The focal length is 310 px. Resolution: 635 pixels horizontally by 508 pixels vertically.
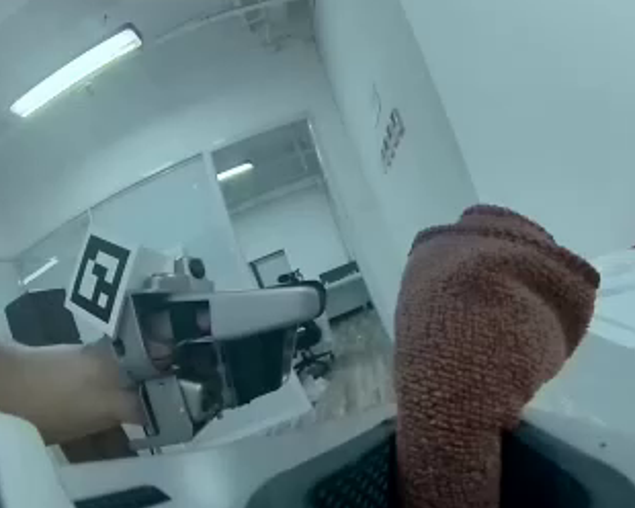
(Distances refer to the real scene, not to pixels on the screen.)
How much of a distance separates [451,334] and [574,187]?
85.4 centimetres

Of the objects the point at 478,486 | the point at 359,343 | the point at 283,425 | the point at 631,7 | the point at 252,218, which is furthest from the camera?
the point at 252,218

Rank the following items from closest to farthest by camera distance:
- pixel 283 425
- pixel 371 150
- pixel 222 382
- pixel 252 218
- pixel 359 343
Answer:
pixel 222 382 → pixel 371 150 → pixel 283 425 → pixel 359 343 → pixel 252 218

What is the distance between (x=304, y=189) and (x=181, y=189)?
3328 mm

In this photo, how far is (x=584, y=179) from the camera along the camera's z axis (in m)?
0.603

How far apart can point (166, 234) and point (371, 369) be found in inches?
84.72

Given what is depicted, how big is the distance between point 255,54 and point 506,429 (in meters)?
3.296

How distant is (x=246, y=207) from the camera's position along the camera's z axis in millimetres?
6042

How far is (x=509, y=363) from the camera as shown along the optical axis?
60 mm

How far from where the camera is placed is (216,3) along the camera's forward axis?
227.8 centimetres

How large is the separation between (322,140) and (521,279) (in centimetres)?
271.0

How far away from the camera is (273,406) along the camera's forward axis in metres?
2.687

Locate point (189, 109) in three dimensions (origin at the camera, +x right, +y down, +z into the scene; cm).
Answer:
(-119.8, -122.9, 275.9)

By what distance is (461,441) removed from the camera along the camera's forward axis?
57mm

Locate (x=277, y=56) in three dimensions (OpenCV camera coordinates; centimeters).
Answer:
(-47.5, -175.6, 268.5)

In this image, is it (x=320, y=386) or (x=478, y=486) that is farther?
(x=320, y=386)

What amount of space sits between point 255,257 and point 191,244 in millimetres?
3278

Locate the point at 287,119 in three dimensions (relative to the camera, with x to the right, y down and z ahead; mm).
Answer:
(-302, -1126, 2652)

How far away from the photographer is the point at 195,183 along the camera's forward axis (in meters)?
2.793

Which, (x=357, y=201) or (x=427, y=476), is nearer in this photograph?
(x=427, y=476)

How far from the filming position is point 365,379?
8.636 feet

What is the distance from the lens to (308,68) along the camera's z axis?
2647mm

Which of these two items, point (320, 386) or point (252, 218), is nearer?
point (320, 386)
